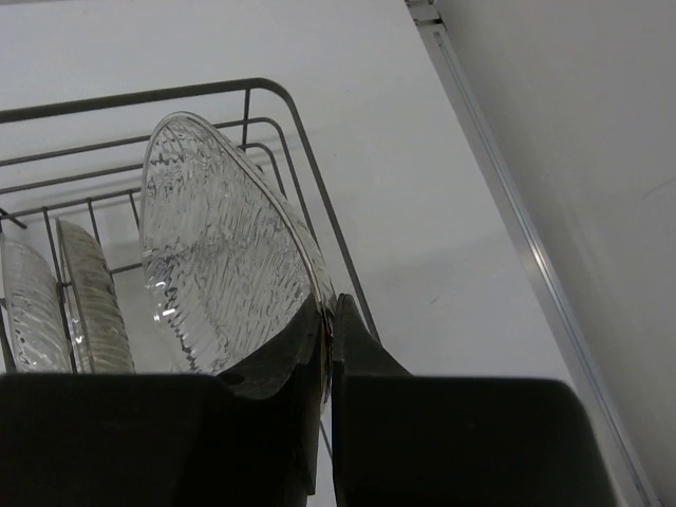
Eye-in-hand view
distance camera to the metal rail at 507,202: 0.47 m
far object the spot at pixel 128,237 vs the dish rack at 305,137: the spot at pixel 128,237
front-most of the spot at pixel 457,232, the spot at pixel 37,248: the spot at pixel 37,248
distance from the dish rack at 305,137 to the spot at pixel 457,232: 0.21 m
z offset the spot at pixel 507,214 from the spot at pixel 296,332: 0.36 m
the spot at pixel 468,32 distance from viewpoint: 0.51 m
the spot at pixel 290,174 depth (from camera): 0.39 m
